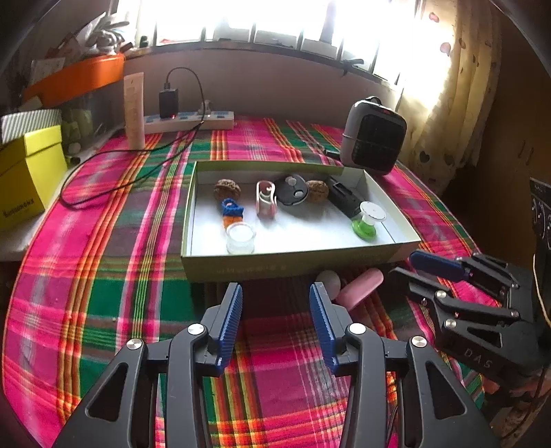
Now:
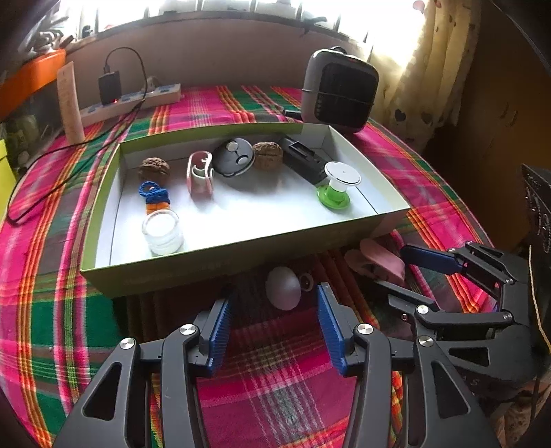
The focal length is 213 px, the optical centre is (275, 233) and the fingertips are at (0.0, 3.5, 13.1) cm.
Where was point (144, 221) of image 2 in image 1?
[228, 228]
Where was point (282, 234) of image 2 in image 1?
[326, 250]
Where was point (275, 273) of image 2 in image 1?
[323, 275]
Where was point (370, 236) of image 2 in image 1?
[388, 260]
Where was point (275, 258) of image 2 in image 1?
[320, 268]
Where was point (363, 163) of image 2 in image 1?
[388, 203]
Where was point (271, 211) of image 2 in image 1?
[318, 234]
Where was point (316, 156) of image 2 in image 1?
[353, 196]
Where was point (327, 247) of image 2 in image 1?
[357, 263]
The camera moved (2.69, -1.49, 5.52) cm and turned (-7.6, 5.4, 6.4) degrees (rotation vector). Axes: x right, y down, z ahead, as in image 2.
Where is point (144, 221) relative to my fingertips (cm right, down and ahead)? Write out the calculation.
Same point in image 1: (228, 228)
Lens distortion: too large to triangulate
Estimated depth ~ 12.3 cm
Right of the camera ~ -8.8 cm
Down from the camera ~ -0.9 cm
Offset = (right, down, depth) - fingertips = (-8.8, -0.9, 12.3) - (0.0, 3.5, 13.1) = (-8.8, -4.4, -0.8) cm
Between the fingers? no
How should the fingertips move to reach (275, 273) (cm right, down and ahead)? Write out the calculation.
Same point in image 1: (323, 275)
Lens distortion: small
Without the rotation = (323, 275) rotated by (7.6, -5.4, -6.4) degrees = (304, 242)
Disparity in y = 242 - 273 = -31 px
Pixels from centre = 242 - 233 = 9 px
Depth = (focal length * move down - pixels from centre * move ahead) / disparity = (213 * (-1.49) - 9 * 5.52) / (-31) = (-317.37 - 49.68) / (-31) = -367.05 / (-31) = 11.8 cm
Right of the camera = (x - centre x) * depth / focal length = (275 - 275) * 11.8 / 213 = 0.0 cm
Down from the camera = (y - centre y) * depth / focal length = (273 - 233) * 11.8 / 213 = 2.2 cm
Offset = (right, down, depth) - fingertips = (0.0, 2.2, 11.8) - (0.0, 3.5, 13.1) = (0.0, -1.3, -1.3) cm
Between the fingers? maybe
